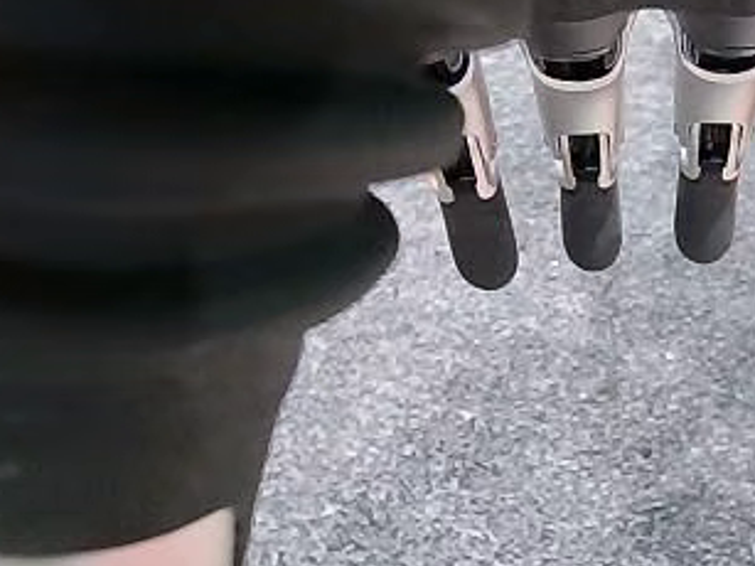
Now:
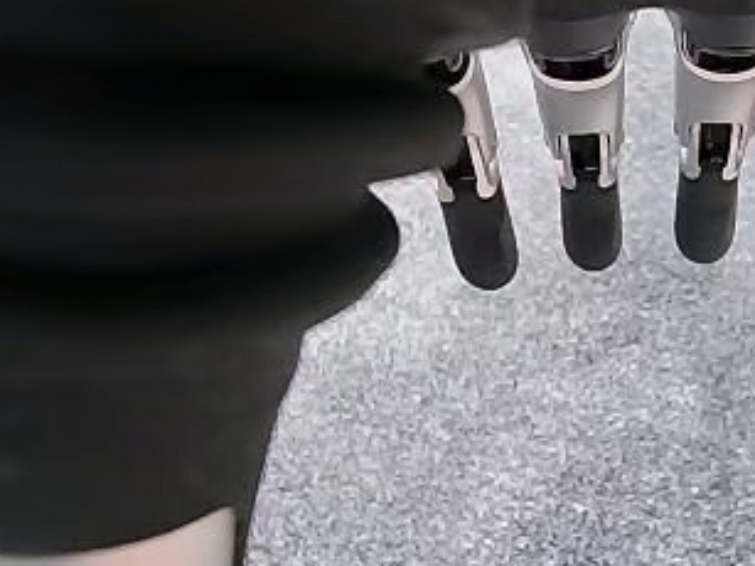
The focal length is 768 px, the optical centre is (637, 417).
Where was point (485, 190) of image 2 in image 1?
on the gripper
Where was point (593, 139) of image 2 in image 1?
on the gripper
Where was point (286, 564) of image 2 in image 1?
hidden
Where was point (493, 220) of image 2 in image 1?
on the gripper
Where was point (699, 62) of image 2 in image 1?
on the gripper
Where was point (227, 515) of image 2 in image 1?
on the gripper
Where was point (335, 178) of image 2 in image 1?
on the gripper
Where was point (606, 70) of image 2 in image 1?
on the gripper
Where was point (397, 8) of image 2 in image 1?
on the gripper
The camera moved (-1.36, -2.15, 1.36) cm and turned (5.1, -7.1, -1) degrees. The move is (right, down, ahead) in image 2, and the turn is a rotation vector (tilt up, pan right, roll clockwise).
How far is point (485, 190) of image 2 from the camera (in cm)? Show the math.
Match in image 1: it moves with the camera, so can't triangulate
Depth ≈ 15.2 cm
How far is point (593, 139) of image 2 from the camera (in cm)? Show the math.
Match in image 1: it moves with the camera, so can't triangulate
Depth ≈ 14.2 cm
